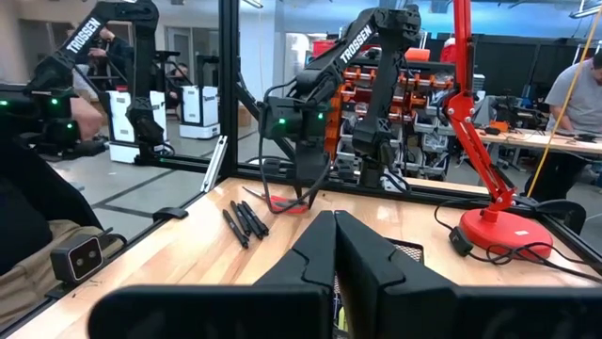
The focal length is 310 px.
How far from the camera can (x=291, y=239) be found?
0.52 m

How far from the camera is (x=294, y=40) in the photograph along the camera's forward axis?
4.67 m

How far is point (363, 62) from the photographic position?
2317 millimetres

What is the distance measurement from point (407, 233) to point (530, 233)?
8.14 inches

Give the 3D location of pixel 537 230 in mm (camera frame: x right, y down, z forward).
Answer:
(421, 104, 540)

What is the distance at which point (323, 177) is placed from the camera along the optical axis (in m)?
0.58

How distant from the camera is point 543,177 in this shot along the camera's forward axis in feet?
7.68

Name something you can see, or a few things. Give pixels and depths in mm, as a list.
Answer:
- workbench [539, 140]: 2116 mm

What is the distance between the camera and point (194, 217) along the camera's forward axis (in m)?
0.57

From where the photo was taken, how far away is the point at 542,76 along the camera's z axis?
3583 millimetres

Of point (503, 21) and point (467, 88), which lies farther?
point (503, 21)

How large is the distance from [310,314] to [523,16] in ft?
17.47

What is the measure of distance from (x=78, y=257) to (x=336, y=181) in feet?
1.72

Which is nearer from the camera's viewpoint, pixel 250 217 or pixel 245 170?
pixel 250 217

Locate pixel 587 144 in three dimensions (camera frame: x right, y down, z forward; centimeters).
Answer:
(191.8, -18.6, 203.2)

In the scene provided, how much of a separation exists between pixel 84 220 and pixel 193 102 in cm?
339.3

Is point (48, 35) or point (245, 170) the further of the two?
point (48, 35)

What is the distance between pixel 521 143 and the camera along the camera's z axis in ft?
6.76
